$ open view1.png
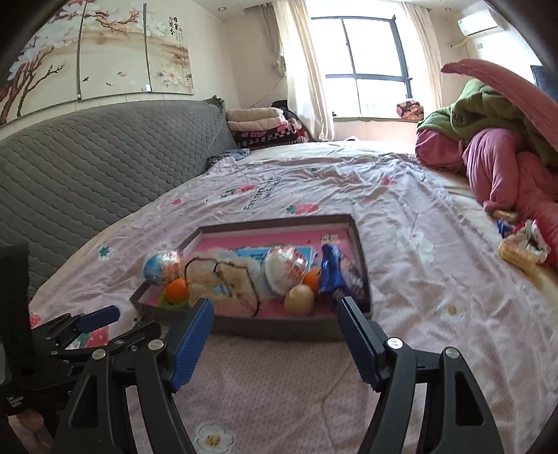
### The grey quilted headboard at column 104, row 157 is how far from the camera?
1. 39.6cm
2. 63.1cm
2. 63.1cm

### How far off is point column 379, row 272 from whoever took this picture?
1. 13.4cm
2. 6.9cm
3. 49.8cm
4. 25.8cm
4. 25.8cm

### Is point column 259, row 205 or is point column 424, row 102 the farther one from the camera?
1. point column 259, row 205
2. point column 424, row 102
2. point column 424, row 102

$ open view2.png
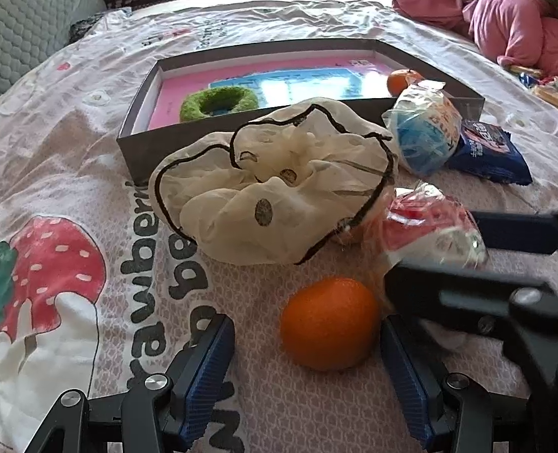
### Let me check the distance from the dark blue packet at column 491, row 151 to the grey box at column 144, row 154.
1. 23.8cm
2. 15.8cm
1. 23.8cm

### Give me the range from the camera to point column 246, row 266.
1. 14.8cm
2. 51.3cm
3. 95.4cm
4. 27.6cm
1. 14.8cm

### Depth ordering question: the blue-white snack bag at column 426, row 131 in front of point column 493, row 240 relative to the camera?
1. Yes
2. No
2. No

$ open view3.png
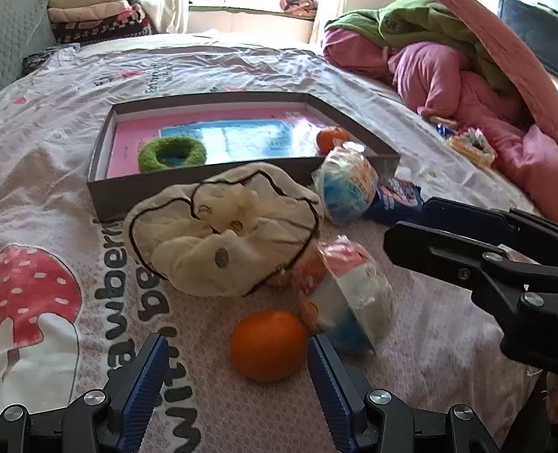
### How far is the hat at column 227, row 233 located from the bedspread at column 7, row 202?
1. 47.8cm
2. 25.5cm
2. 25.5cm

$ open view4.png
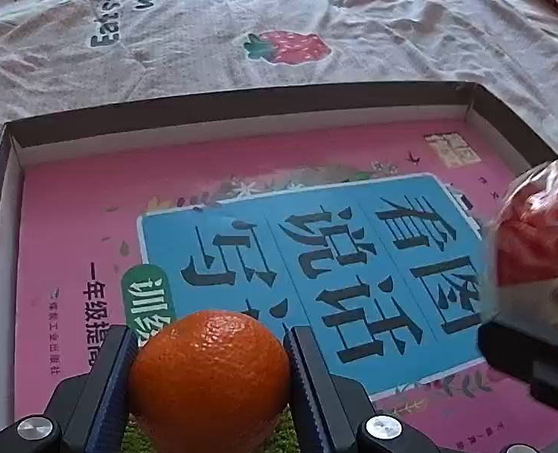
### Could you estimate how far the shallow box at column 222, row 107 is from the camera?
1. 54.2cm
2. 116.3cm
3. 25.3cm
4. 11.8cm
3. 25.3cm

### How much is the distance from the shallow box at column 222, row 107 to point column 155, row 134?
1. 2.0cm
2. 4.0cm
2. 4.0cm

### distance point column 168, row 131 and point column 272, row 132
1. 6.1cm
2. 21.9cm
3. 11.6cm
1. 6.1cm

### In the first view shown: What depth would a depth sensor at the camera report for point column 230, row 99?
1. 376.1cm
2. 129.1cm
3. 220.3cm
3. 220.3cm

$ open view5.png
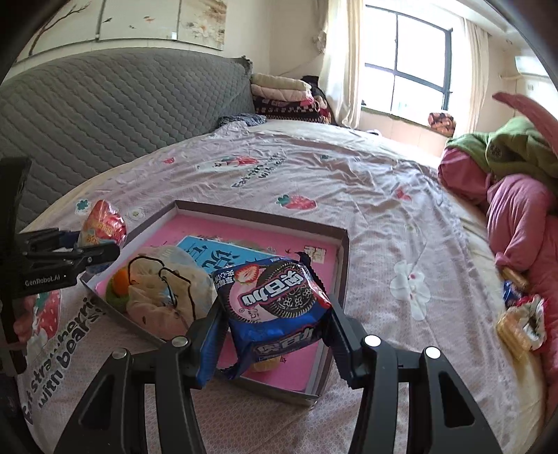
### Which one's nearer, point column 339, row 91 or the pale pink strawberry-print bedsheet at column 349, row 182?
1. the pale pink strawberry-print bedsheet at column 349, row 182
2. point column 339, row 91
1. the pale pink strawberry-print bedsheet at column 349, row 182

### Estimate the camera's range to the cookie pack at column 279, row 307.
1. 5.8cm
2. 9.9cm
2. 9.9cm

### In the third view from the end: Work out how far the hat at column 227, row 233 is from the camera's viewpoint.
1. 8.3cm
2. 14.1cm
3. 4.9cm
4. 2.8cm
2. 14.1cm

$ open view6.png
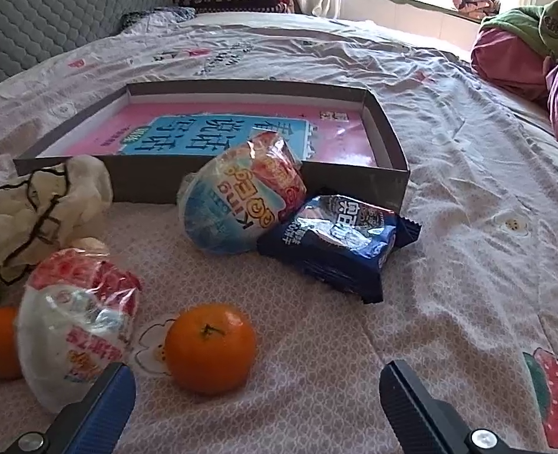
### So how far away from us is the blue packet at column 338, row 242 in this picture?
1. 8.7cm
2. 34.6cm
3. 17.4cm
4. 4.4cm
3. 17.4cm

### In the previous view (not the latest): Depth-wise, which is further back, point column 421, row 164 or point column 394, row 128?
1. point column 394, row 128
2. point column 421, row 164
1. point column 394, row 128

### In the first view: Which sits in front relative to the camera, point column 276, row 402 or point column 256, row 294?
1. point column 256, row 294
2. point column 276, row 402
2. point column 276, row 402

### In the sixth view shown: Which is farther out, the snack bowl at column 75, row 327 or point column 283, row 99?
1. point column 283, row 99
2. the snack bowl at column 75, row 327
1. point column 283, row 99

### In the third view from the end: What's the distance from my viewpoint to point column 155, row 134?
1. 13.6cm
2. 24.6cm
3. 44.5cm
2. 24.6cm

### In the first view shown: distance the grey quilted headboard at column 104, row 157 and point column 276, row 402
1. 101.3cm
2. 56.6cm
1. 101.3cm

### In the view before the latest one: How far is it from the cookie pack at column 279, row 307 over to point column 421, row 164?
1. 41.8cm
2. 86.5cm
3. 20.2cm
2. 86.5cm

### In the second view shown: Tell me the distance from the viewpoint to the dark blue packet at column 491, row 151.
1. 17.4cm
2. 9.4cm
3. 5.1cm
1. 17.4cm

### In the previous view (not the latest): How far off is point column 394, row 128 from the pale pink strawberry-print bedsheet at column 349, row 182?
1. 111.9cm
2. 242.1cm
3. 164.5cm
2. 242.1cm

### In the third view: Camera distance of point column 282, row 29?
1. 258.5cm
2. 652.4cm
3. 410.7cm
1. 258.5cm

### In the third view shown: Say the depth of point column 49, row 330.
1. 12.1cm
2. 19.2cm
1. 12.1cm

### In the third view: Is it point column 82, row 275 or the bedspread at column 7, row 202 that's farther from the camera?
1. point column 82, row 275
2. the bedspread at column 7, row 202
2. the bedspread at column 7, row 202

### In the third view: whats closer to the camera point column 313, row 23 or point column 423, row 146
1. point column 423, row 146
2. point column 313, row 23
1. point column 423, row 146

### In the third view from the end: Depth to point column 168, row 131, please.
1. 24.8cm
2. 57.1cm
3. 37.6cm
1. 24.8cm

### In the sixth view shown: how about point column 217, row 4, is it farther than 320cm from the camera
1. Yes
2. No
2. No

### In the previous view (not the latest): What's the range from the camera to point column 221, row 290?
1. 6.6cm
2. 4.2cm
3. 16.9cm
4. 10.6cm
4. 10.6cm

